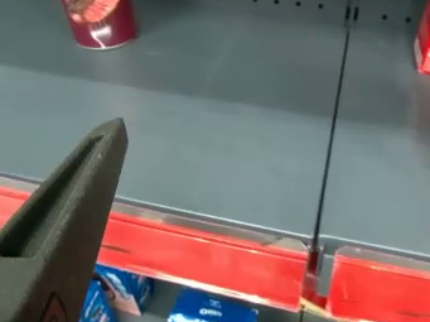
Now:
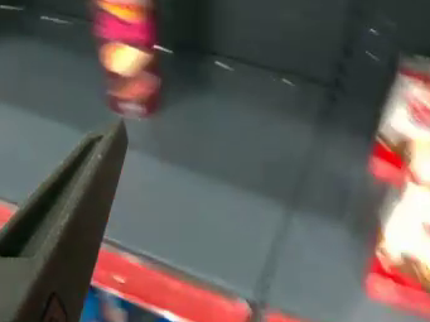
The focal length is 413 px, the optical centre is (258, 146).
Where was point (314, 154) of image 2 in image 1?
[345, 58]
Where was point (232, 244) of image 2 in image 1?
[264, 174]
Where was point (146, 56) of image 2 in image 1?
out of view
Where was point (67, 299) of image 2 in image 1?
on the gripper
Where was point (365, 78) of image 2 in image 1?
out of view
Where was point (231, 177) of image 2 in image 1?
[245, 96]
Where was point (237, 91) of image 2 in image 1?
[233, 4]
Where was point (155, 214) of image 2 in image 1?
[153, 152]
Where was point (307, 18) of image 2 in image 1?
out of view
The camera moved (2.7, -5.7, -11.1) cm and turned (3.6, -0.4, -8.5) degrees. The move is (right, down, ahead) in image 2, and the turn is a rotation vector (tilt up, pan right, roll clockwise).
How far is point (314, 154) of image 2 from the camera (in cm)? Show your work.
Same point in image 1: (345, 58)
Lens distortion: small
With the camera's turn undone = (345, 58) rotated by (-3.6, 0.4, 8.5) degrees = (357, 98)
Disparity in y = 98 - 154 = -56 px
Pixels from centre = 98 - 146 = -48 px
Depth = (focal length · move down - pixels from centre · move ahead) / disparity = (413 · (-5.7) - (-48) · (-11.1)) / (-56) = (-2354.1 - 532.8) / (-56) = -2886.9 / (-56) = 51.6 cm
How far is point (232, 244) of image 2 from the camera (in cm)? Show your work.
Same point in image 1: (264, 174)
Lens distortion: small
With the camera's turn undone = (264, 174) rotated by (-3.6, 0.4, 8.5) degrees = (261, 201)
Disparity in y = 201 - 244 = -43 px
Pixels from centre = 201 - 146 = 55 px
Depth = (focal length · move down - pixels from centre · move ahead) / disparity = (413 · (-5.7) - 55 · (-11.1)) / (-43) = (-2354.1 - (-610.5)) / (-43) = -1743.6 / (-43) = 40.5 cm
